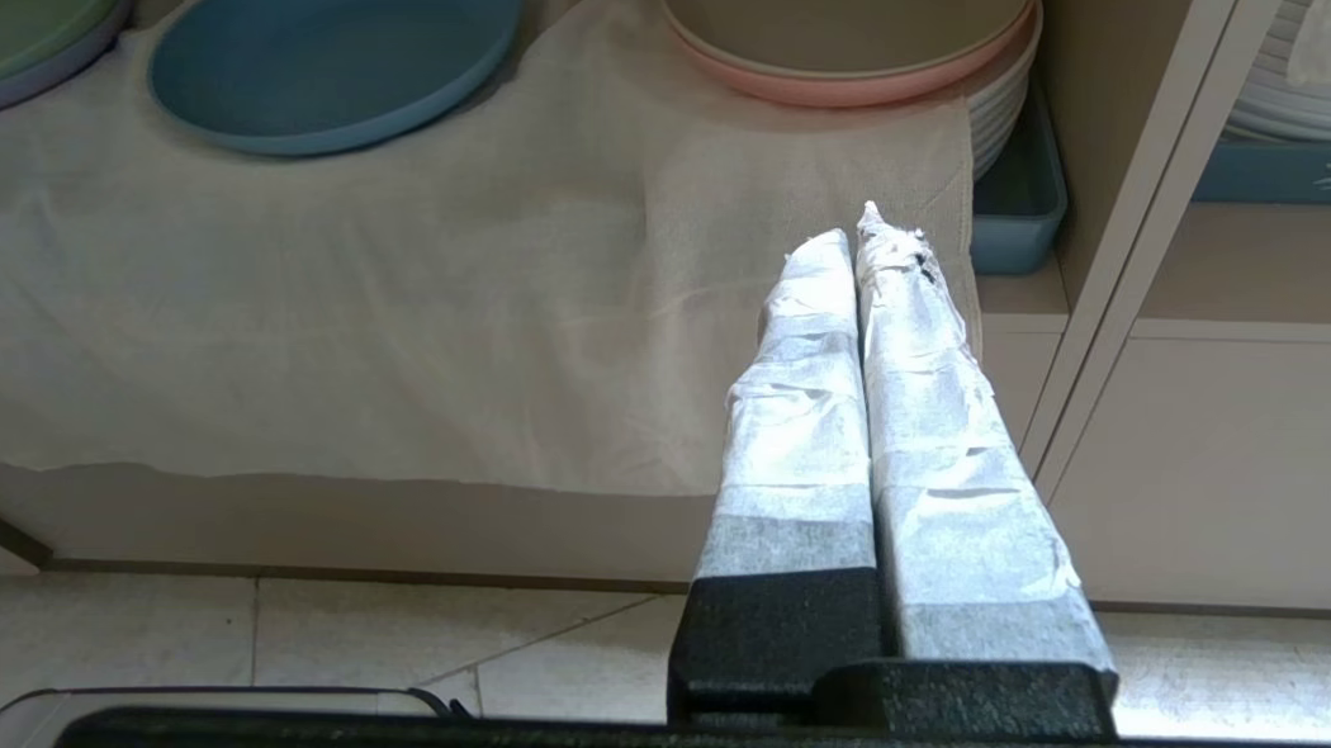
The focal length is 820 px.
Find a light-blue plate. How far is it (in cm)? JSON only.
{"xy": [335, 48], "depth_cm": 47.1}
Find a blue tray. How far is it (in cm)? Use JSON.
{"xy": [1022, 198], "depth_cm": 42.8}
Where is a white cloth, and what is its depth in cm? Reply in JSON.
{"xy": [454, 306], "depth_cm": 41.3}
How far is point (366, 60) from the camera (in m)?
0.463
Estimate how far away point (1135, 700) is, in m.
0.704
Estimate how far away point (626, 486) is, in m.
0.461
